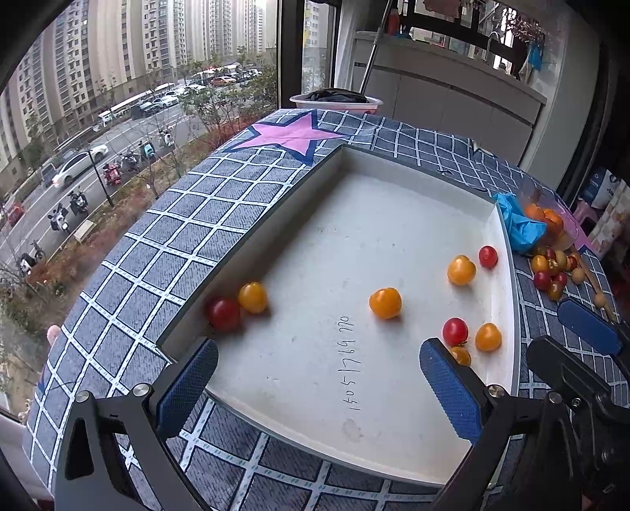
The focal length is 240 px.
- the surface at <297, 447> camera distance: 8.9 centimetres
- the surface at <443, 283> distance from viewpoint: 18.5 centimetres
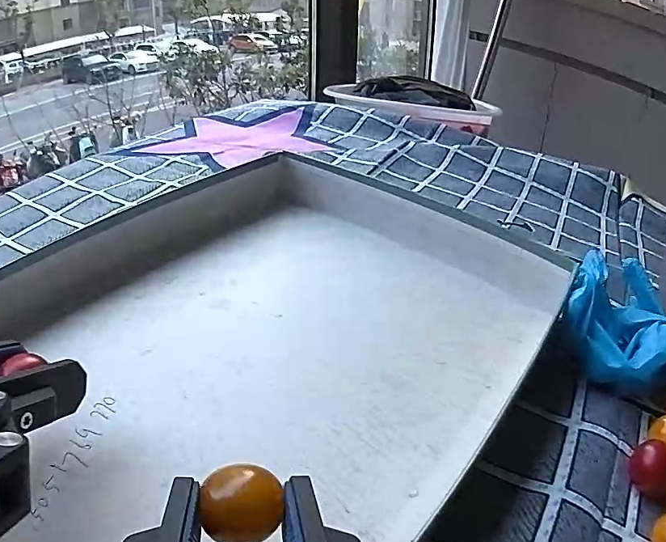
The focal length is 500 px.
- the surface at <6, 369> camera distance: 13.6 centimetres
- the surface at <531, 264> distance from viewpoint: 25.9 centimetres
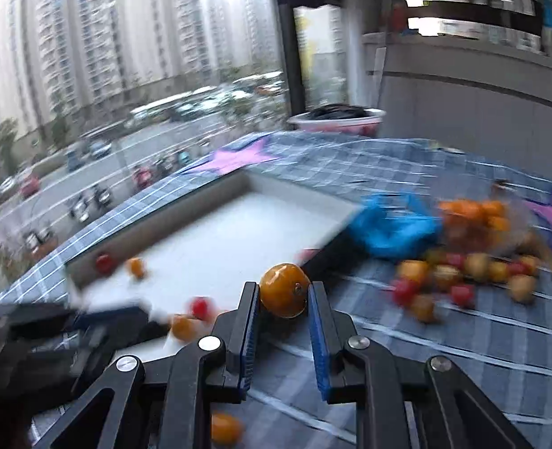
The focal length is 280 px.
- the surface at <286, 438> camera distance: 12.8 centimetres
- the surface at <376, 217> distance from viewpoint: 25.1 centimetres
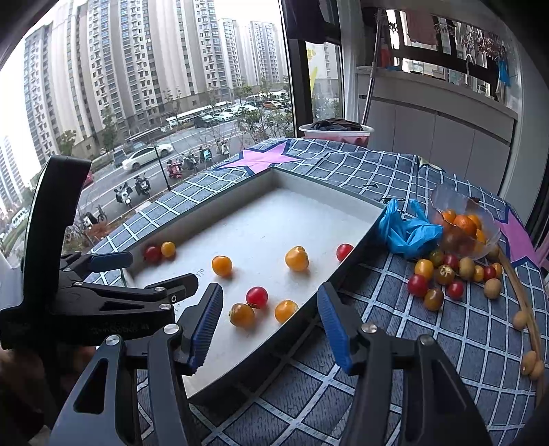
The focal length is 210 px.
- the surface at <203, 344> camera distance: 7.7 centimetres
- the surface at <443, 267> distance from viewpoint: 16.9 centimetres
